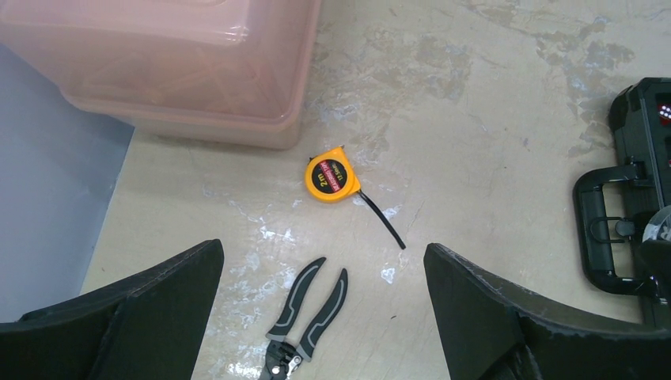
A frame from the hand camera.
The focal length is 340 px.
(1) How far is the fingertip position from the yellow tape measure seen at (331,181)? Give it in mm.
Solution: 243 mm
